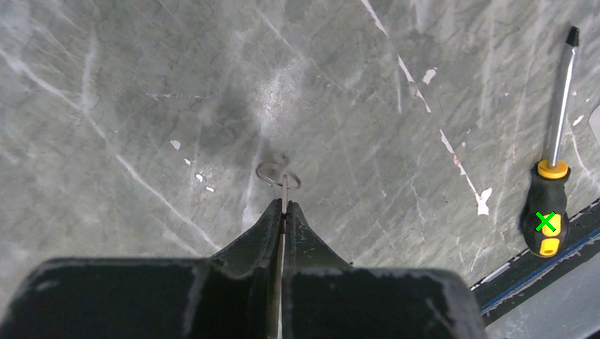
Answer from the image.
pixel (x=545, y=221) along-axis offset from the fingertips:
4 cm
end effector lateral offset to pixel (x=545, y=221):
Right: 20 cm
